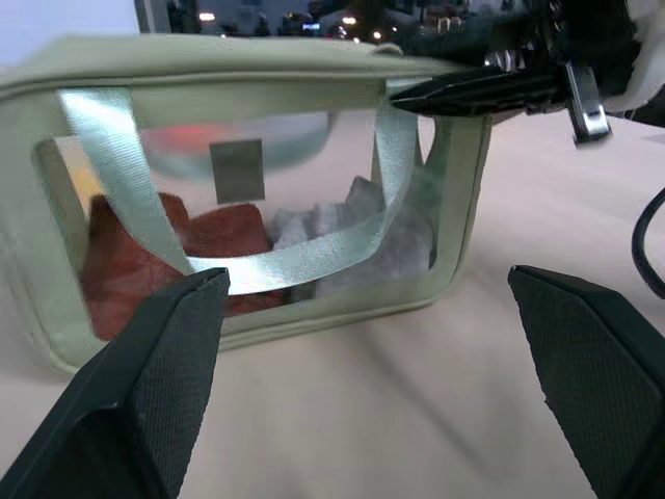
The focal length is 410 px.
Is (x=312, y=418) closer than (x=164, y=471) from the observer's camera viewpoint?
No

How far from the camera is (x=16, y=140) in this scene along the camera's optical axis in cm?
15.7

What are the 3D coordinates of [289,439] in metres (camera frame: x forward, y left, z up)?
(0.183, 0.019, -0.084)

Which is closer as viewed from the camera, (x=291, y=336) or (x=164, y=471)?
(x=164, y=471)

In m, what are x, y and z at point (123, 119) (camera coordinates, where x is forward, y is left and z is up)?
(0.157, 0.081, 0.051)

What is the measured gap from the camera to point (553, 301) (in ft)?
0.279

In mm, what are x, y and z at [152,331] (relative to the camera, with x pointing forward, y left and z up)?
(67, 29, -13)

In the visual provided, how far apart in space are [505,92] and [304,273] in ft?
0.457

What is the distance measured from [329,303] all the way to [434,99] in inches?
5.08

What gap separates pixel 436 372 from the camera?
0.218 meters

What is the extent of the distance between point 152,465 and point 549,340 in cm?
7.8

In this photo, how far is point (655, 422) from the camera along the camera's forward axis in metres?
0.058

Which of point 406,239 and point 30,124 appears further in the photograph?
point 406,239

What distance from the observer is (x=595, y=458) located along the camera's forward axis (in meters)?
0.070

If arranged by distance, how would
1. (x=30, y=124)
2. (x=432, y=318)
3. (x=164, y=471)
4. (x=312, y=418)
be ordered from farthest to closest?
1. (x=432, y=318)
2. (x=312, y=418)
3. (x=30, y=124)
4. (x=164, y=471)

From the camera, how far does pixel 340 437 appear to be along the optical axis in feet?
0.604

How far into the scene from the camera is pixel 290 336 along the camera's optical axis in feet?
0.778

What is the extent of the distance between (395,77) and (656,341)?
0.160 m

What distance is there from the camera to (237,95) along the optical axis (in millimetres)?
170

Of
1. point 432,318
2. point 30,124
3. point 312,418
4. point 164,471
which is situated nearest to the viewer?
point 164,471

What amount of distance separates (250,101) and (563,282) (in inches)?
5.51

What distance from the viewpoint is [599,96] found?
0.179 meters
